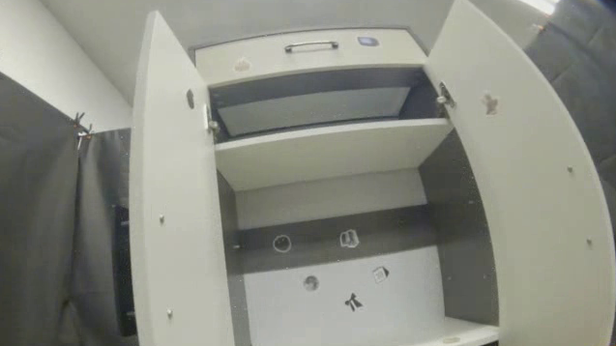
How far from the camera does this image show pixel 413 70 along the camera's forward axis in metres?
0.67

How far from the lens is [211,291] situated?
362 mm

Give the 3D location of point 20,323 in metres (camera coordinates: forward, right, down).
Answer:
(0.498, -0.820, 0.466)

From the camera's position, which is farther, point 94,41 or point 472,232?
point 94,41

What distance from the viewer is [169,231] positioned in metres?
0.28

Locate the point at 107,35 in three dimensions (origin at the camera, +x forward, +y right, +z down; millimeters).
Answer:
(1881, -1443, -1373)

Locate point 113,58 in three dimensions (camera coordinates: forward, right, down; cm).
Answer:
(214.2, -155.1, -124.0)

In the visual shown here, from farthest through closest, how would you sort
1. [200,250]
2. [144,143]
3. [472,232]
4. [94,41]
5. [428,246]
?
[94,41] > [428,246] > [472,232] > [200,250] > [144,143]

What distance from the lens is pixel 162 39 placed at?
0.39 m

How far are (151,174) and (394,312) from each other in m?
0.68

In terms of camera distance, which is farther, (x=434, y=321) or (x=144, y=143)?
(x=434, y=321)

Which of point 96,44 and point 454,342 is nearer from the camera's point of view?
point 454,342

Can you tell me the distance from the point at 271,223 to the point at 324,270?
19.1 centimetres

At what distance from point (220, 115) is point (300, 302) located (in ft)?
1.84

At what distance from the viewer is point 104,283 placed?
0.85m

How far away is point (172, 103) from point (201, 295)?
11.16 inches

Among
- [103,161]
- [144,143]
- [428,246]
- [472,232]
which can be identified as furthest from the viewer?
[103,161]

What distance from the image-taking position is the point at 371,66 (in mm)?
655

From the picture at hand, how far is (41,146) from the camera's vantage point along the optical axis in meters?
0.87

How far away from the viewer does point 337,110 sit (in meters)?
0.81

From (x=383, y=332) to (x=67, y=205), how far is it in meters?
1.22

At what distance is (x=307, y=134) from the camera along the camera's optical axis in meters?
0.60

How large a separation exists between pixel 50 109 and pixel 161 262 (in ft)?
4.20
